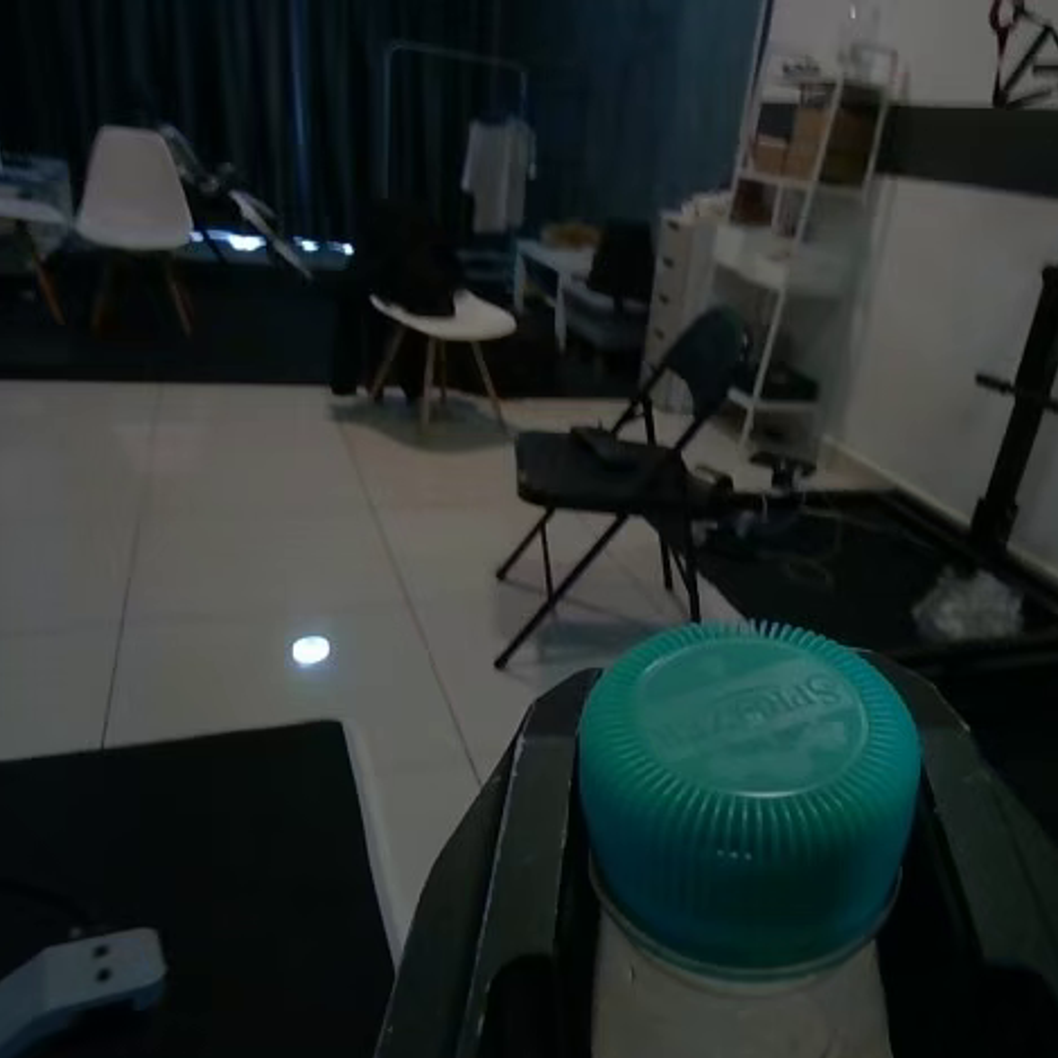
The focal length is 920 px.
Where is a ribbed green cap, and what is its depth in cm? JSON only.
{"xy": [747, 754], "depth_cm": 6.9}
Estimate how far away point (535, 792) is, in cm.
7.3
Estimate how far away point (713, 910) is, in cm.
6.5
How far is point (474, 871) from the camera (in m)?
0.068
